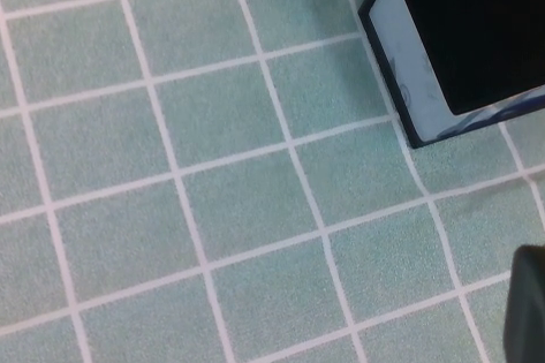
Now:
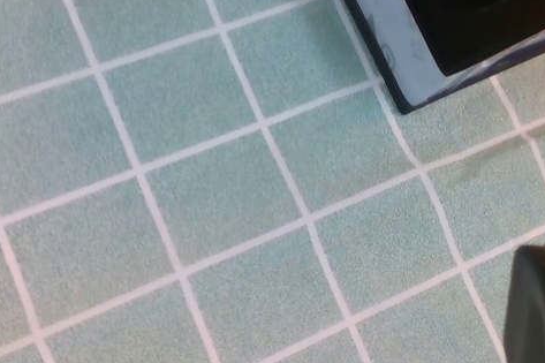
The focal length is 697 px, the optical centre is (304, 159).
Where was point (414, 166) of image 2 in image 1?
[422, 194]
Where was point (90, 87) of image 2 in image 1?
[142, 96]
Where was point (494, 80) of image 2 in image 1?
[502, 126]
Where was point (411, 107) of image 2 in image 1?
[423, 142]
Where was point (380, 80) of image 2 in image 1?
[397, 115]
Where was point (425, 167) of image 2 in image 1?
[433, 197]
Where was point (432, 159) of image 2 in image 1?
[440, 190]
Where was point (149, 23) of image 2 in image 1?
[198, 46]
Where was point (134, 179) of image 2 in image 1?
[171, 180]
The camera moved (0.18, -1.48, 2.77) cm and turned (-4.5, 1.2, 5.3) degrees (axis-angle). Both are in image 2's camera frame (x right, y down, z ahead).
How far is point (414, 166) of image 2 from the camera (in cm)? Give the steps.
Match in image 1: (422, 194)
Lens distortion: small
Without the rotation = (422, 194) rotated by (4.5, -1.2, -5.3) degrees = (407, 129)
Disparity in y = 129 - 166 = -37 px
Pixels from centre = 129 - 159 = -30 px
Depth = (focal length * move down - pixels from centre * move ahead) / disparity = (697 * (-1.48) - (-30) * 2.77) / (-37) = (-1031.56 - (-83.1)) / (-37) = -948.46 / (-37) = 25.6 cm
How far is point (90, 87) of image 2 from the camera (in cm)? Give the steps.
Match in image 1: (142, 96)
Lens distortion: small
Without the rotation = (142, 96) rotated by (4.5, -1.2, -5.3) degrees = (117, 56)
Disparity in y = 56 - 87 = -31 px
Pixels from centre = 56 - 159 = -103 px
Depth = (focal length * move down - pixels from centre * move ahead) / disparity = (697 * (-1.48) - (-103) * 2.77) / (-31) = (-1031.56 - (-285.31)) / (-31) = -746.25 / (-31) = 24.1 cm
